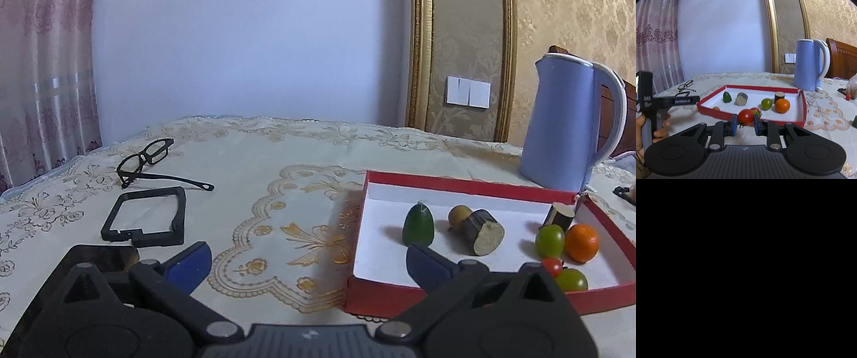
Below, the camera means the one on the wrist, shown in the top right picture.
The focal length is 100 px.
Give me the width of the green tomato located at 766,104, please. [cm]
3.5 cm
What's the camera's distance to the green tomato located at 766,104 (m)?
0.295 m
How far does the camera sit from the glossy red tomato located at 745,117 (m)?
0.132 m
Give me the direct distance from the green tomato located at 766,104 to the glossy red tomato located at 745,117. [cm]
17.4 cm
